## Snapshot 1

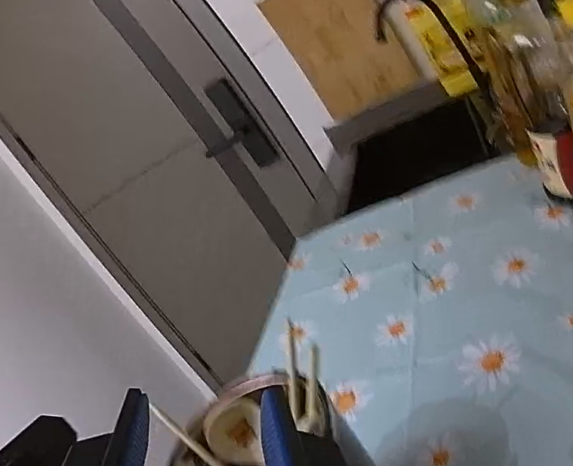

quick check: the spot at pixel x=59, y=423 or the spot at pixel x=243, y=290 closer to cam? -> The spot at pixel x=59, y=423.
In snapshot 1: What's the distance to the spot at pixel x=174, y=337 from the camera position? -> 6 ft.
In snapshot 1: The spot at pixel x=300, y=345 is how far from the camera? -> 2 ft.
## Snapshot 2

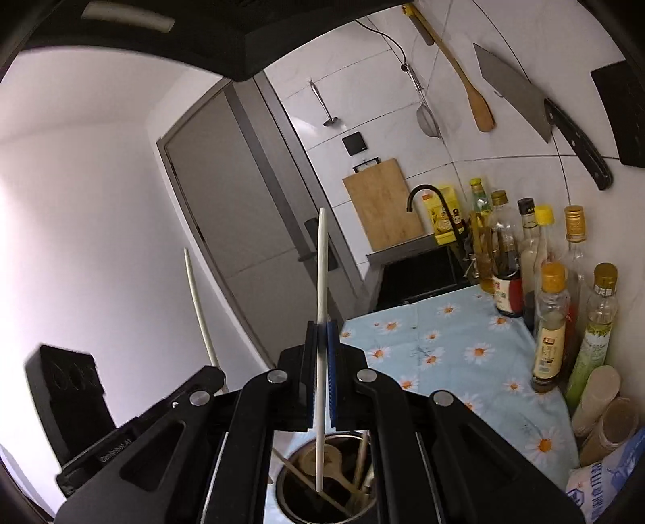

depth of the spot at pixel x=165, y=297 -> 4 ft.
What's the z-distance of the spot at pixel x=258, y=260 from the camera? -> 5 ft.
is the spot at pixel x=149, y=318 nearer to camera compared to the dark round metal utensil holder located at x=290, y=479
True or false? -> False.
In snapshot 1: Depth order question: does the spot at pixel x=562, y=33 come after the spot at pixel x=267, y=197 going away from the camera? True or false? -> False.
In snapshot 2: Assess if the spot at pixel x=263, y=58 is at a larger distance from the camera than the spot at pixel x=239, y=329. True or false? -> False.
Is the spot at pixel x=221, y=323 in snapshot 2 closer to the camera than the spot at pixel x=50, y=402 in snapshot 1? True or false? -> False.
